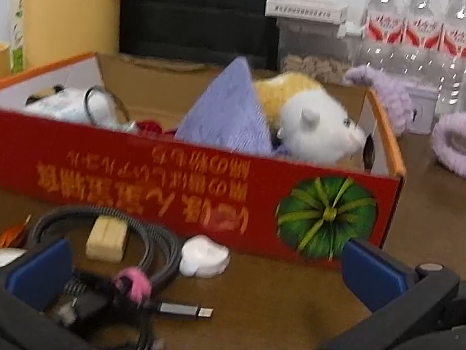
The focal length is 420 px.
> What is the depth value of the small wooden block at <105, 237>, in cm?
23.9
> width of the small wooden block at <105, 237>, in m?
0.023
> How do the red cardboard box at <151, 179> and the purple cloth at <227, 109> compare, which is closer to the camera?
red cardboard box
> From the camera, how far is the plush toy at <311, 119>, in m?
0.277
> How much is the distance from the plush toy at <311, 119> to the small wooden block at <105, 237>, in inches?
6.1
